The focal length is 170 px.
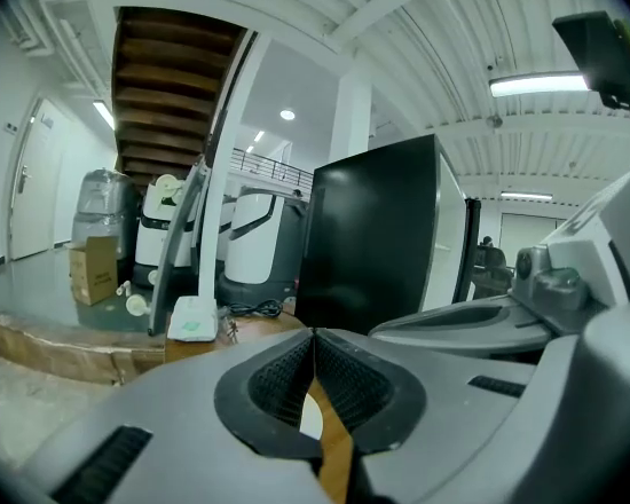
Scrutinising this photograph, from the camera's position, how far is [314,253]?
28.19 inches

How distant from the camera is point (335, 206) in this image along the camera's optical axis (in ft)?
2.07

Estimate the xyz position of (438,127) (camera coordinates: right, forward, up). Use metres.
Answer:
(3.190, 3.304, 3.196)

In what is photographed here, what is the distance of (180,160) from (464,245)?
486.9cm

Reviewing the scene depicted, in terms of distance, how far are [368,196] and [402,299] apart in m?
0.32

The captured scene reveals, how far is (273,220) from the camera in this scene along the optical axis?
82.18 inches

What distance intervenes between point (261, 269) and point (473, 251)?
6.679 feet

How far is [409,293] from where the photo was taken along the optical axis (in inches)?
16.16

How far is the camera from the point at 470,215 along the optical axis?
73.8cm

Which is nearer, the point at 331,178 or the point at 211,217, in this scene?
the point at 331,178

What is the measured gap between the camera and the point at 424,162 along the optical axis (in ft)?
1.22

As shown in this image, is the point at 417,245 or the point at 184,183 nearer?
the point at 417,245

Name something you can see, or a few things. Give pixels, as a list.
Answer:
- ribbed white ceiling [462, 23]
- brown staircase [171, 92]
- strip light [535, 85]

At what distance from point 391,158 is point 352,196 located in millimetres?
176

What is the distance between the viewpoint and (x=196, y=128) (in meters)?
2.58

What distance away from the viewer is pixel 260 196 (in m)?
2.02

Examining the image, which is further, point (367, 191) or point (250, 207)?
point (250, 207)

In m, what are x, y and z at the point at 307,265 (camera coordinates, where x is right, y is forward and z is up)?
(-0.032, 0.747, -0.057)
